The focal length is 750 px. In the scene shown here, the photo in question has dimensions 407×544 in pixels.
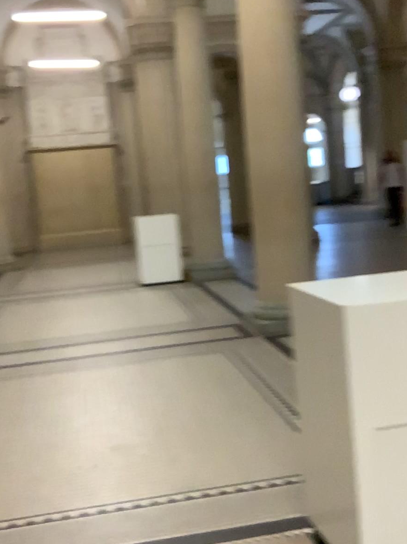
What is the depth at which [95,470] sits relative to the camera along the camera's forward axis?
3.87 meters

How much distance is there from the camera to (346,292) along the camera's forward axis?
2605 millimetres

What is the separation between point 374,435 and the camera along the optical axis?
8.18 feet

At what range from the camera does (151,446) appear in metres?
4.14

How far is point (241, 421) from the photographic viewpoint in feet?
14.5

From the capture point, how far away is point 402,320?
96.5 inches

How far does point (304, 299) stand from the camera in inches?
107

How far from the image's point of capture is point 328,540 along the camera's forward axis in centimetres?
279

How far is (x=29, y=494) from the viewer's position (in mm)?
3642
